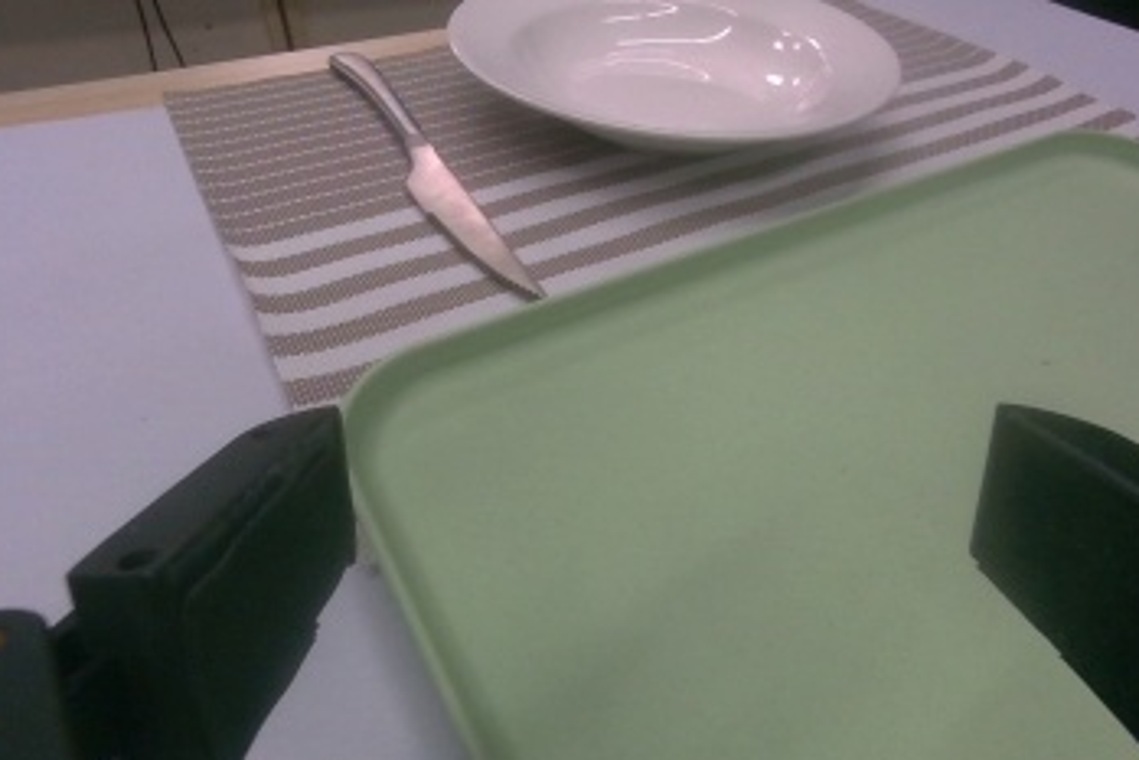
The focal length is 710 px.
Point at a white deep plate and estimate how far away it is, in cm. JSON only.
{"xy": [670, 63], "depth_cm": 37.7}
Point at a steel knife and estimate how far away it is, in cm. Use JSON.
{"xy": [442, 187], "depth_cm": 28.8}
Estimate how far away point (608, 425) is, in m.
0.203
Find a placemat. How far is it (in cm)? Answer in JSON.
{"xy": [686, 197], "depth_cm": 29.4}
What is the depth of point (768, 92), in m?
0.352
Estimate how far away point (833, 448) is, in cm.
20.2
